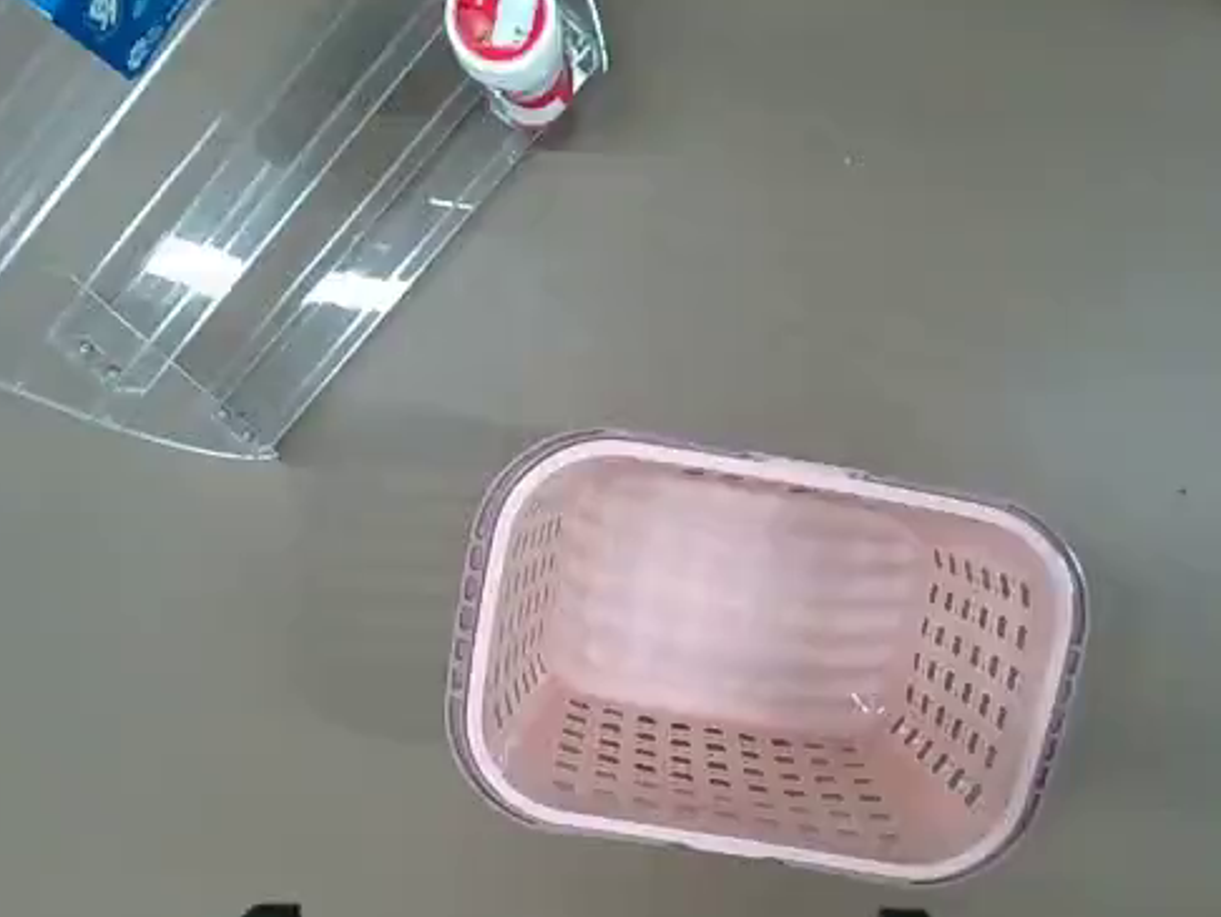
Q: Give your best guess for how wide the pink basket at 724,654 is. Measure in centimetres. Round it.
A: approximately 20cm
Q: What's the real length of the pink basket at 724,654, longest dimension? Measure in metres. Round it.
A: approximately 0.30m
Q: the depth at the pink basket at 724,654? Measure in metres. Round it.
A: approximately 0.64m
